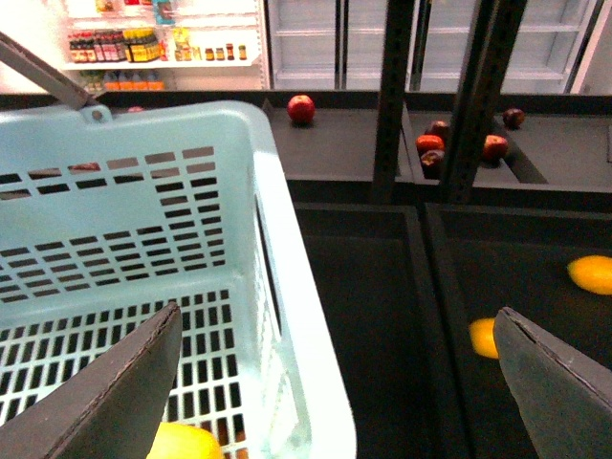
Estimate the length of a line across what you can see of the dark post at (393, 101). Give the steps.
Actual size ≈ 4.8 cm
Opposite edges: (378, 100), (403, 102)
Size in the image = √((403 − 378)² + (102 − 100)²) = 25 px
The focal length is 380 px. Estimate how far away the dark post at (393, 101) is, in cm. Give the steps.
Distance = focal length × actual size / size in the image = 380 × 4.8 / 25 = 73.0 cm
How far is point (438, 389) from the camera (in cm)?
46.8
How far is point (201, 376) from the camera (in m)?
0.361
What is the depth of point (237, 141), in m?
0.306
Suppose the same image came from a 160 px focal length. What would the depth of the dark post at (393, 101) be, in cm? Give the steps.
Distance = focal length × actual size / size in the image = 160 × 4.8 / 25 = 30.7 cm
